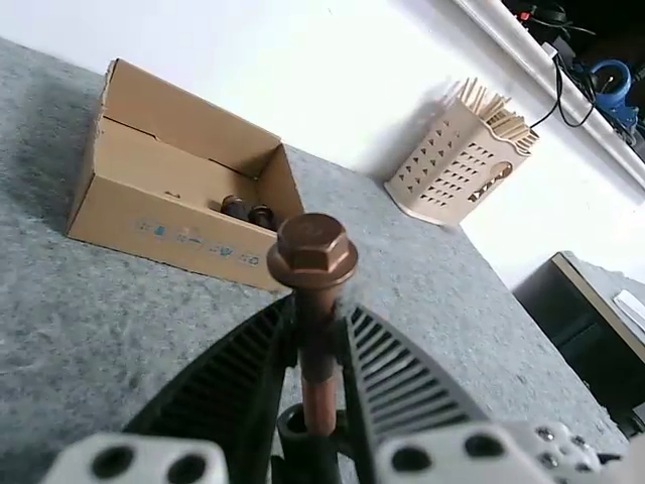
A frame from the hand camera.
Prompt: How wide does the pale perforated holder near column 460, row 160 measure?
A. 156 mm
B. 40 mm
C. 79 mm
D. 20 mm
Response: A. 156 mm

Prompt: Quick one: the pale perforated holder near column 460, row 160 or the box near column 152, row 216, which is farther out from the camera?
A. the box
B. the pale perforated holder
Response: B. the pale perforated holder

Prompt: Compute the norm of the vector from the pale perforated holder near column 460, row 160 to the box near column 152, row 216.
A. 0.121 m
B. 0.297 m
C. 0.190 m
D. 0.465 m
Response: D. 0.465 m

